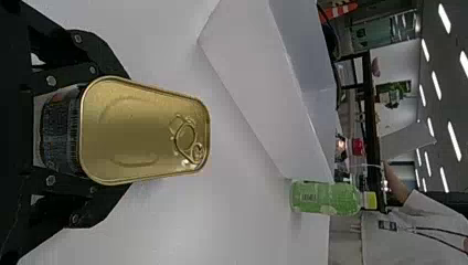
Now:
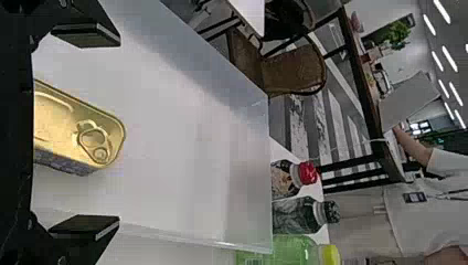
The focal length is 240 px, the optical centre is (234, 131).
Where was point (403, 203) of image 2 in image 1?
[377, 228]
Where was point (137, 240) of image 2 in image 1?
[258, 140]
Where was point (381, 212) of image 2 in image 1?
[356, 231]
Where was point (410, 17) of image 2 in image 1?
[408, 83]
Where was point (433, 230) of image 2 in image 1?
[396, 256]
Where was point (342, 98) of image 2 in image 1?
hidden
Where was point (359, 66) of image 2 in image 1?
[372, 103]
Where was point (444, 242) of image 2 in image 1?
out of view
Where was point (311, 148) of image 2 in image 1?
hidden
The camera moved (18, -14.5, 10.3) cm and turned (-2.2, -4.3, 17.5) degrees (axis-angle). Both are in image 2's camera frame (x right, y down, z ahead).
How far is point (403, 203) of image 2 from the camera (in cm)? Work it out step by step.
In image 1: (377, 228)
Lens distortion: small
Without the rotation = (377, 228) rotated by (2.2, 4.3, -17.5) degrees = (423, 170)
Parallax in y = 170 − 203 = -33 px
Pixels from centre = 170 − 131 = 39 px
Depth = (focal length × move down − pixels from centre × move ahead) ÷ parallax = (240 × (-14.5) − 39 × 10.3) ÷ (-33) = (-3480 − 401.7) ÷ (-33) = -3881.7 ÷ (-33) = 117.6 cm
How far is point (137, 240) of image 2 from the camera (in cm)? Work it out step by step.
In image 1: (258, 140)
Lens distortion: small
Without the rotation = (258, 140) rotated by (2.2, 4.3, -17.5) degrees = (276, 121)
Parallax in x = 276 − 137 = 139 px
Pixels from centre = 276 − 234 = 42 px
Depth = (focal length × move right − pixels from centre × move ahead) ÷ parallax = (240 × 18 − 42 × 10.3) ÷ 139 = (4320 − 432.6) ÷ 139 = 3887.4 ÷ 139 = 28.0 cm
